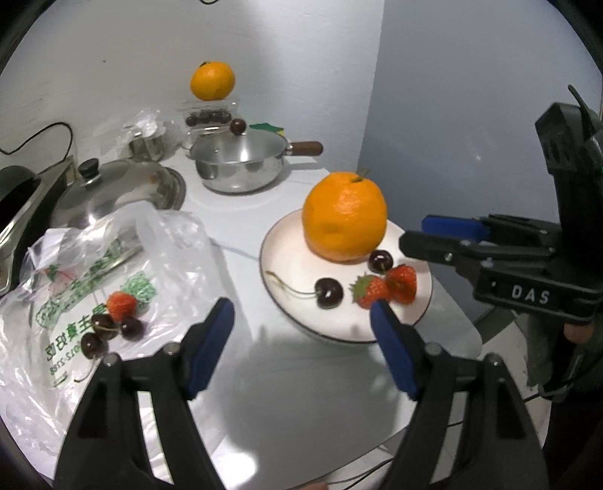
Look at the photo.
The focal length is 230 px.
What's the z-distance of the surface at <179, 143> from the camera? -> 514mm
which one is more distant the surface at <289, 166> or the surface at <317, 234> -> The surface at <289, 166>
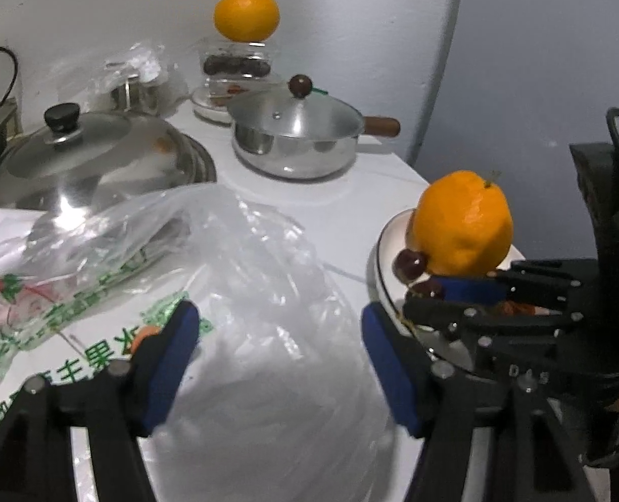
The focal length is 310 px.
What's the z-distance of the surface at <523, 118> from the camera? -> 365mm
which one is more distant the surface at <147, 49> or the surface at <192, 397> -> The surface at <147, 49>
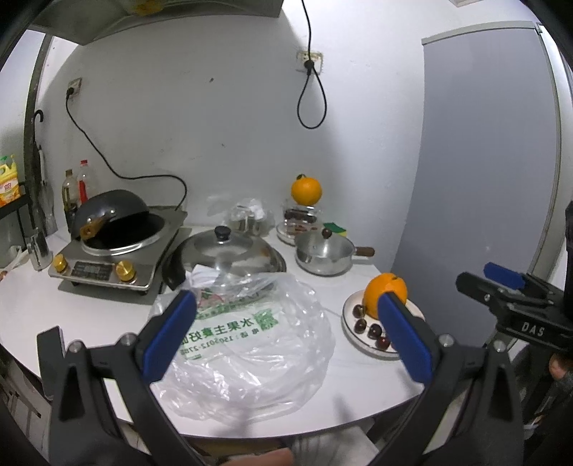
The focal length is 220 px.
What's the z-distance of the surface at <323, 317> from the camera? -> 351mm
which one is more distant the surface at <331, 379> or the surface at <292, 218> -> The surface at <292, 218>
